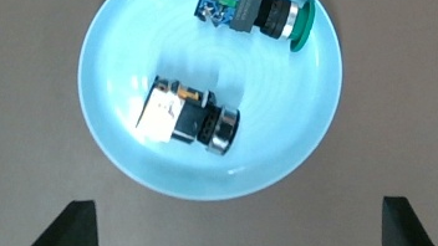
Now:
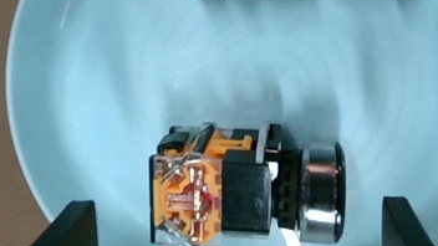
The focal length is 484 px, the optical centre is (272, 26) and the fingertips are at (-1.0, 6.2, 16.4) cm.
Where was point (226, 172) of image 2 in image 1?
[185, 106]
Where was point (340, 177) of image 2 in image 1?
[235, 127]
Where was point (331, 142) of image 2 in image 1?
[235, 108]
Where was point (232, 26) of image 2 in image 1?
[207, 37]
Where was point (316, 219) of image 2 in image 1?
[217, 143]
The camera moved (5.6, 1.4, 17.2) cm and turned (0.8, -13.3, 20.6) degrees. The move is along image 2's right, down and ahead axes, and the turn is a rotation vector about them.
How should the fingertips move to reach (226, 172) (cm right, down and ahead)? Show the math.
In image 1: (185, 106)
Lens distortion: small
Without the rotation = (185, 106) rotated by (-0.8, 13.3, -20.6) degrees = (331, 118)
Disparity in x = 331 - 226 = 105 px
Pixels from centre = 331 - 272 = 59 px
Depth = (focal length * move right - pixels from centre * move ahead) / disparity = (484 * 5.6 - 59 * 17.2) / 105 = (2710.4 - 1014.8) / 105 = 1695.6 / 105 = 16.1 cm
Right of the camera = (x - centre x) * depth / focal length = (226 - 272) * 16.1 / 484 = -1.5 cm
Down from the camera = (y - centre y) * depth / focal length = (172 - 26) * 16.1 / 484 = 4.9 cm
From the fingertips = (right, down, depth) - fingertips = (-1.5, 4.9, 16.1) - (-1.0, 6.2, 16.4) = (-0.5, -1.3, -0.3) cm
If I closed now, would that point be between the fingertips? maybe
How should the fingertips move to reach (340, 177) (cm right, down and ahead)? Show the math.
In image 1: (235, 127)
Lens distortion: small
Without the rotation = (235, 127) rotated by (-0.8, 13.3, -20.6) degrees = (386, 122)
Disparity in y = 122 - 177 = -55 px
Pixels from centre = 122 - 26 = 96 px
Depth = (focal length * move down - pixels from centre * move ahead) / disparity = (484 * 1.4 - 96 * 17.2) / (-55) = (677.6 - 1651.2) / (-55) = -973.6 / (-55) = 17.7 cm
Right of the camera = (x - centre x) * depth / focal length = (340 - 272) * 17.7 / 484 = 2.5 cm
Down from the camera = (y - centre y) * depth / focal length = (177 - 26) * 17.7 / 484 = 5.5 cm
From the fingertips = (right, down, depth) - fingertips = (2.5, 5.5, 17.7) - (-1.0, 6.2, 16.4) = (3.5, -0.7, 1.3) cm
If I closed now, would that point be between the fingertips? maybe
